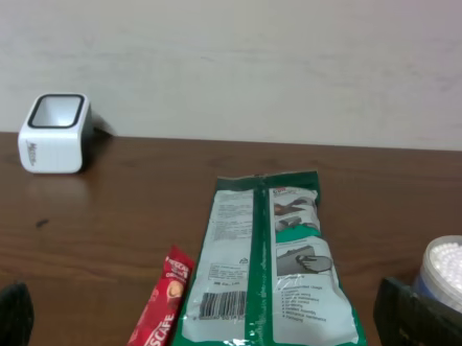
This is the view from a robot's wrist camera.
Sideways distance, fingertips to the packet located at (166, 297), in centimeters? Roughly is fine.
3 centimeters to the left
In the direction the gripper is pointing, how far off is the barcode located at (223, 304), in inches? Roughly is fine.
Around 5 inches
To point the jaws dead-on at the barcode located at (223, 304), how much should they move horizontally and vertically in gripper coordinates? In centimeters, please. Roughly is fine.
2 centimeters to the right, 13 centimeters down
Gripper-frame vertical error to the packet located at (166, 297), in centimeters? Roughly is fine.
14 centimeters down
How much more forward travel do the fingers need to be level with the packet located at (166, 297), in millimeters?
Around 156 millimeters
